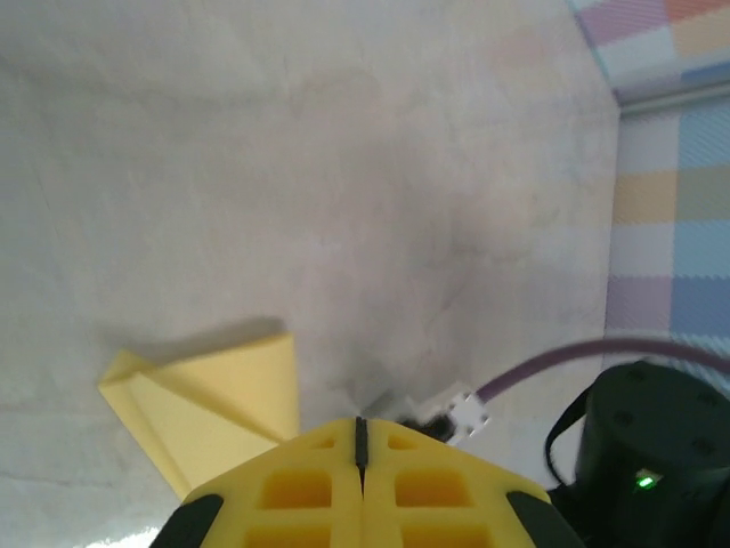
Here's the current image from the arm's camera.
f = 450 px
Between the surface at 177,315 and the surface at 493,430, the object deeper in the scene is the surface at 493,430.
Measured from the camera, the surface at 671,24 is 0.567m away.
The surface at 403,239 sits 0.294m from the camera.
The surface at 71,338 sits 0.153m from the camera.
For the surface at 595,271 versus the surface at 347,211, closer to the camera is the surface at 347,211.
The straight-line distance between the surface at 493,430 and the surface at 177,315 is 0.320m.
